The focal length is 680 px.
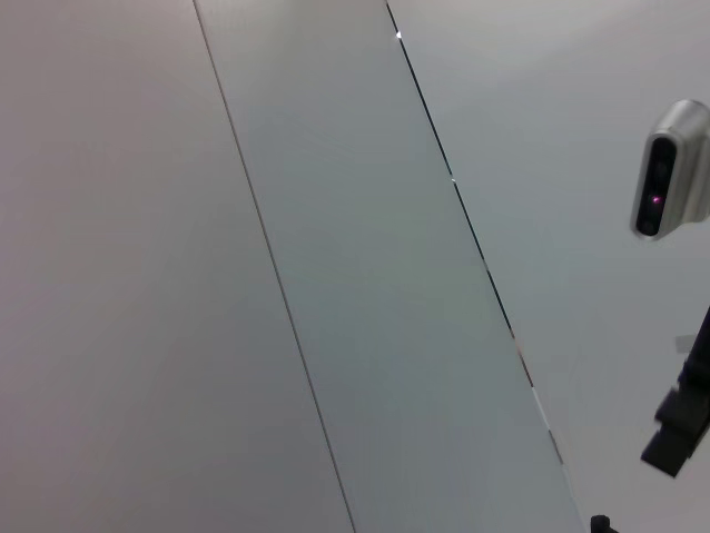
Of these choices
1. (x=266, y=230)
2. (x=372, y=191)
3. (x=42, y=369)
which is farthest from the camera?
(x=372, y=191)

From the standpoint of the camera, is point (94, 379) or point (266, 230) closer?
point (94, 379)

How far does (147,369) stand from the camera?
1.528ft

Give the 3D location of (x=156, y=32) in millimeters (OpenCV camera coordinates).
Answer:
(-173, -204, 596)

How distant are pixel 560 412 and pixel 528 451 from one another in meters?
0.075

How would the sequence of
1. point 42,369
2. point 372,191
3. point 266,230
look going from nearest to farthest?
point 42,369, point 266,230, point 372,191

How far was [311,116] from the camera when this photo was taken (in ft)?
2.405

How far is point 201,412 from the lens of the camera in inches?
19.20

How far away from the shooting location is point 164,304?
496 millimetres

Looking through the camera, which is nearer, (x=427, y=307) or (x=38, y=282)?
(x=38, y=282)

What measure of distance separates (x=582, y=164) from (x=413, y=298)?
0.904ft

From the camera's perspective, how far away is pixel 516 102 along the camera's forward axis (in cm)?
87.3

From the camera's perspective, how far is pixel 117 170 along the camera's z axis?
0.508 metres

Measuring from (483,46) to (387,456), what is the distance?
553mm

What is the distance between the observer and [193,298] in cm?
51.8

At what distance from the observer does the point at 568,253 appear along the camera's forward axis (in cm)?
85.0

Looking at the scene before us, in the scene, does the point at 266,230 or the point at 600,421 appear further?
the point at 600,421

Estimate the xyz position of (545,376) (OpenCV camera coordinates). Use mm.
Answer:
(245, 142, 876)

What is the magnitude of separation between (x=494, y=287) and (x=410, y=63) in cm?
33.5

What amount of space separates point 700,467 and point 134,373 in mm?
650

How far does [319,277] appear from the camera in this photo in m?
0.647

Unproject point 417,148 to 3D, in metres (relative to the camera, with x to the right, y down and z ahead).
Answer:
(0.082, -0.155, 0.892)

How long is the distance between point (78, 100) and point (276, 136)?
0.212 m
